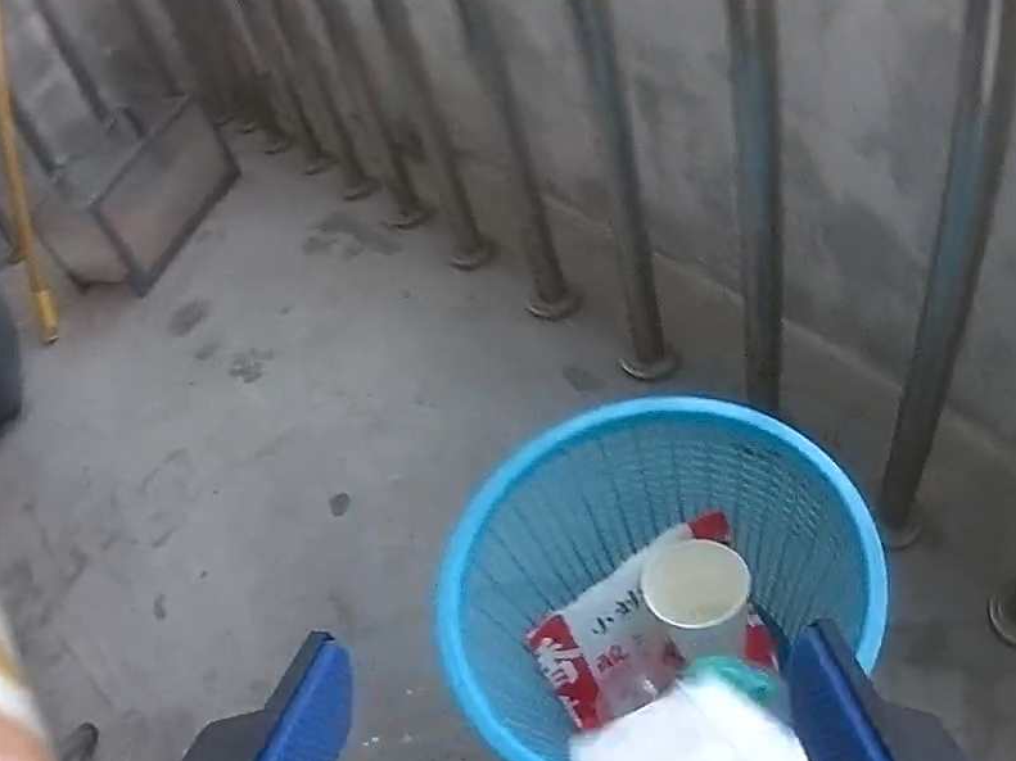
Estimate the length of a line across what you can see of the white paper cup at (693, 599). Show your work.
True size ≈ 7.2 cm
Edge pixels: (642, 595), (747, 604)
Size in pixels = sqrt((747 - 642)^2 + (604 - 595)^2) = 105 px
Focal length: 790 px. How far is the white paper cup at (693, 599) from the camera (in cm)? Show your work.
Distance from the camera = focal length * true size / size in pixels = 790 * 7.2 / 105 = 54.2 cm
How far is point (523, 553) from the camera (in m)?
0.514
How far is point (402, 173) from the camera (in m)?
0.998
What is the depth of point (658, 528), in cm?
57.6
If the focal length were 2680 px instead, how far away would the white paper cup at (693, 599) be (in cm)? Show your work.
Distance from the camera = focal length * true size / size in pixels = 2680 * 7.2 / 105 = 183.8 cm
